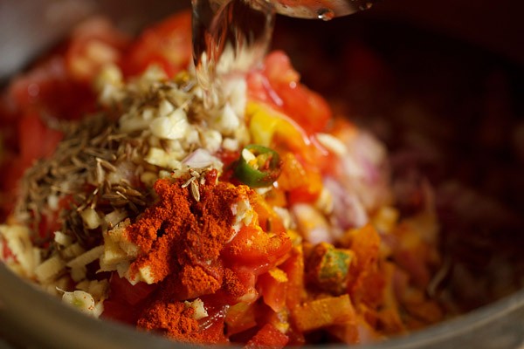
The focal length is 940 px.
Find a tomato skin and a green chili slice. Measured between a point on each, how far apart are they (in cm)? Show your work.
Tomato skin: pixel (289, 93), depth ≈ 25.2 cm
Green chili slice: pixel (258, 166), depth ≈ 21.7 cm
Offset across the image ≈ 2.1 cm
Depth offset = 25.2 - 21.7 = 3.5 cm
Total distance = √(offset across the image² + depth offset²) = √(2.1² + 3.5²) = 4.1 cm
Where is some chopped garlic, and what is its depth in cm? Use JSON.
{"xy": [170, 126], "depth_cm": 21.9}
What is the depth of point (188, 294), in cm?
19.8
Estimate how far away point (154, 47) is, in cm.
29.4
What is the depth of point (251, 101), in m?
0.238
